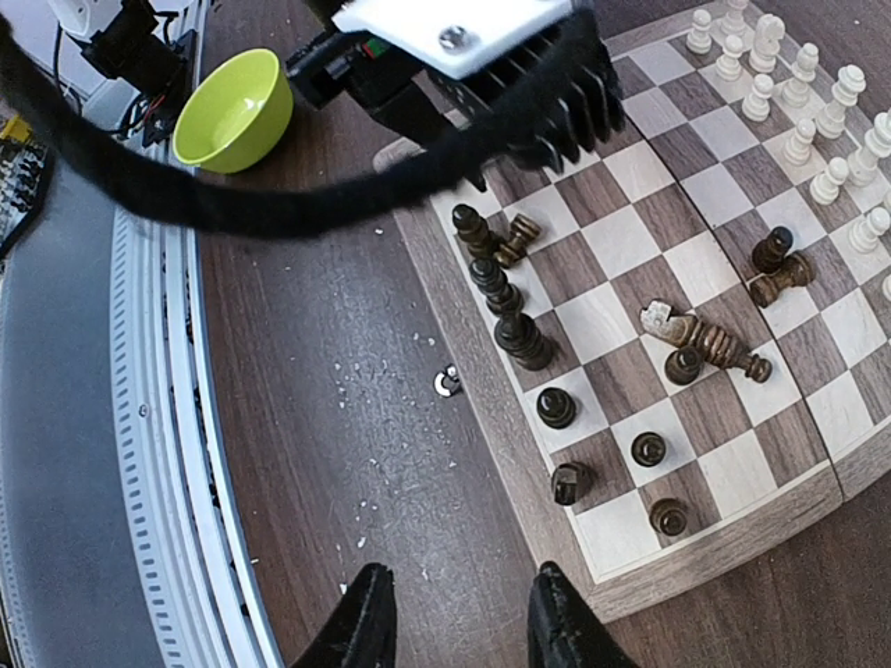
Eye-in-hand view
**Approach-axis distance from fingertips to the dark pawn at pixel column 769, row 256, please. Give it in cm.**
11.5

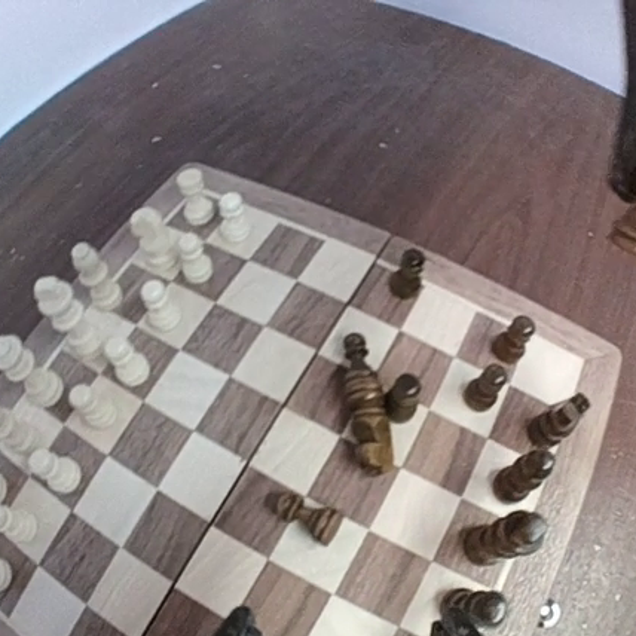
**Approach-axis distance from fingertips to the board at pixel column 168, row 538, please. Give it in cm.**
8.4

